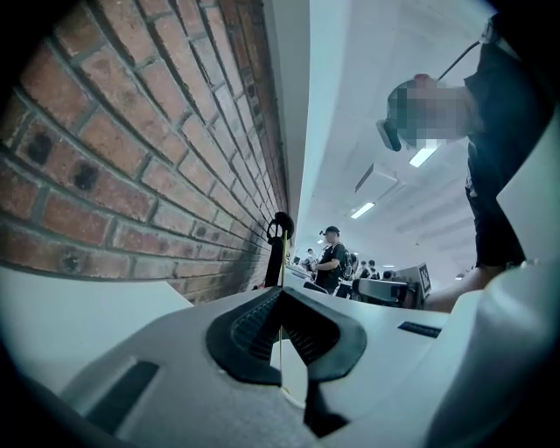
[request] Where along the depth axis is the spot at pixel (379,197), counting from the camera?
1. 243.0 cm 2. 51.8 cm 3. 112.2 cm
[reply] 1. 243.0 cm
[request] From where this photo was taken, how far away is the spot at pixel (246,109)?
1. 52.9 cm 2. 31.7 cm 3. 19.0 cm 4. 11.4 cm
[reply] 2. 31.7 cm
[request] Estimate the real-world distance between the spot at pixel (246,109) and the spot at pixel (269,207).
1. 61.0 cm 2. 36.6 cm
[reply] 1. 61.0 cm
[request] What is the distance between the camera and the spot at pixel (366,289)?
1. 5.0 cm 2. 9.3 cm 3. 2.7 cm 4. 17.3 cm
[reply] 4. 17.3 cm
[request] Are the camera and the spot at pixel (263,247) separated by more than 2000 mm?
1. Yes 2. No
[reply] 2. No
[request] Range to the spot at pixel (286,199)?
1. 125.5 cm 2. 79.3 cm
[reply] 1. 125.5 cm
